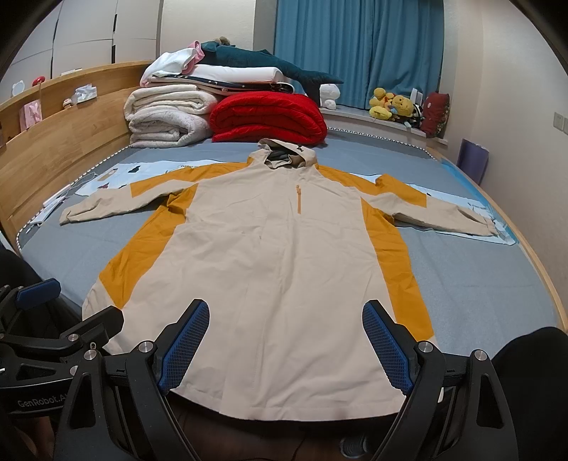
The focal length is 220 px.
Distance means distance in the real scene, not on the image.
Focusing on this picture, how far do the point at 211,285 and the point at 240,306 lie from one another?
0.205ft

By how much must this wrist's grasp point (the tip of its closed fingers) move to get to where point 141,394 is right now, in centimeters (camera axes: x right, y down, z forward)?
(-4.9, 1.5, -8.2)

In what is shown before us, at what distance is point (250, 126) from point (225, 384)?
3.326ft

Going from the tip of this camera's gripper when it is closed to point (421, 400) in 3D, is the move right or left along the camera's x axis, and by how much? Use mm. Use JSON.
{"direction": "right", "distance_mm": 44}

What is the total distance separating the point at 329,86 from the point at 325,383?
1603 millimetres

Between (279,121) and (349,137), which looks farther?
(349,137)

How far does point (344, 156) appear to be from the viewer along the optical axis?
0.897 metres

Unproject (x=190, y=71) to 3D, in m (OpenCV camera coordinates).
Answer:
(-0.506, -0.928, 0.842)

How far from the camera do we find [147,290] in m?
0.315

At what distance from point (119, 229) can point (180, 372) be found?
539 mm

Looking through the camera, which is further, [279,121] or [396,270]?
[279,121]

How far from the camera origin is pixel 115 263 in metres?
0.337

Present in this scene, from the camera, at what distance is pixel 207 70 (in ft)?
2.782

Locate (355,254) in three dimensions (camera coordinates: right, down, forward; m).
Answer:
(0.141, 0.026, 0.412)

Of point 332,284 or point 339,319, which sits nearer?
point 339,319

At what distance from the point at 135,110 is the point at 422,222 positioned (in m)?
1.520

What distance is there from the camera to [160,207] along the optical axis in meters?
0.513

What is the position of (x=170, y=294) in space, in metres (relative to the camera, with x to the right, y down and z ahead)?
(-0.184, 0.087, 0.314)

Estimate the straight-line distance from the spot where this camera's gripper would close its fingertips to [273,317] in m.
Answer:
0.189

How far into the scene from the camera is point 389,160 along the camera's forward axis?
937 mm

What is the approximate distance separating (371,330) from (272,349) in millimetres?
200

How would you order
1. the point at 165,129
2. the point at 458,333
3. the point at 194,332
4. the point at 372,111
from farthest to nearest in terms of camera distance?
the point at 372,111 → the point at 165,129 → the point at 458,333 → the point at 194,332

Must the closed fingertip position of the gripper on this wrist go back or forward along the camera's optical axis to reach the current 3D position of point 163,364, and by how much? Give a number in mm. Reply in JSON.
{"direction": "back", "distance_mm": 64}

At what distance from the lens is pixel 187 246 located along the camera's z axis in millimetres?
402

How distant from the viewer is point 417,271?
0.386 m

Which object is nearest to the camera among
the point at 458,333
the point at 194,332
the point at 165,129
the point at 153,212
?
the point at 194,332

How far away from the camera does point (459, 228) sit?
516 millimetres
